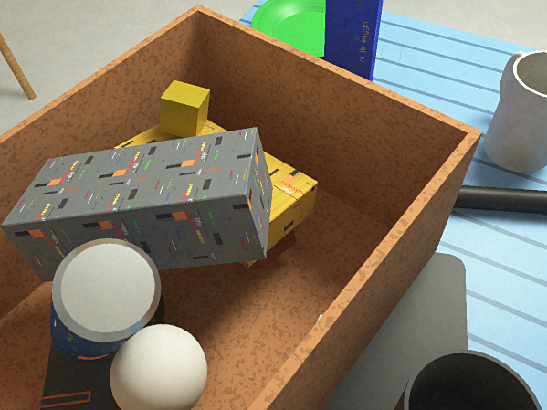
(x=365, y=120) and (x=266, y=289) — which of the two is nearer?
(x=365, y=120)

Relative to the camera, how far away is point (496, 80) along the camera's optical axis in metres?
0.66

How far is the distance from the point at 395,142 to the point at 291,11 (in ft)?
1.39

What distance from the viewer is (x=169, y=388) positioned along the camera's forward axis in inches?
12.69

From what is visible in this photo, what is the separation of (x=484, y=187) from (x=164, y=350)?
370mm

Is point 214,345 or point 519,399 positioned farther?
point 214,345

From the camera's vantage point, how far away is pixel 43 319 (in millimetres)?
483

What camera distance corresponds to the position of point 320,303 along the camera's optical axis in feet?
1.56

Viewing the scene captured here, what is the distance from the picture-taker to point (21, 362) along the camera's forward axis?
0.46m

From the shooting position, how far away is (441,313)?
18.38 inches

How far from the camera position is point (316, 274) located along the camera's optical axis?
0.50 m

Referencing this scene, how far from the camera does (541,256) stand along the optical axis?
19.65 inches

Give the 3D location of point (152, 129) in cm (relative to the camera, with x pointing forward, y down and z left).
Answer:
(48.0, -7.3, 11.6)

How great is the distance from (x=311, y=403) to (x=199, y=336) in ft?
0.46

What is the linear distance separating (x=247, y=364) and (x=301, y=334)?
57mm

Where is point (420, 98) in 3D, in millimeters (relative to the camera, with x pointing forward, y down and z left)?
(645, -139, -191)

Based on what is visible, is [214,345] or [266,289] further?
[266,289]
